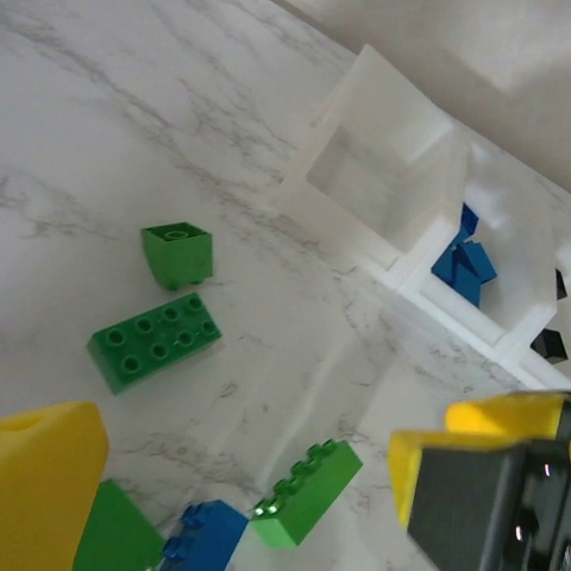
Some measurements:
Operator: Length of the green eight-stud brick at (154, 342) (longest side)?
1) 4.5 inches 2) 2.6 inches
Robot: 2) 2.6 inches
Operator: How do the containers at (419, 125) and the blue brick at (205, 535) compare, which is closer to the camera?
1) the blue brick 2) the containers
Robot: 1) the blue brick
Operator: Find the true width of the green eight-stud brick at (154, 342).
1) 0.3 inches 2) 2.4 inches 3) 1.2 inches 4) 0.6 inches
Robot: 3) 1.2 inches
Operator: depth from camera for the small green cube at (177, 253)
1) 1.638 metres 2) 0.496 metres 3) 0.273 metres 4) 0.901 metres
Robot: 3) 0.273 metres
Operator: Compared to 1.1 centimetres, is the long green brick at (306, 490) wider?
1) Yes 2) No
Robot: 1) Yes
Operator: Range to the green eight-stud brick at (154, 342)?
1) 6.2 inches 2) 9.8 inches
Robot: 2) 9.8 inches
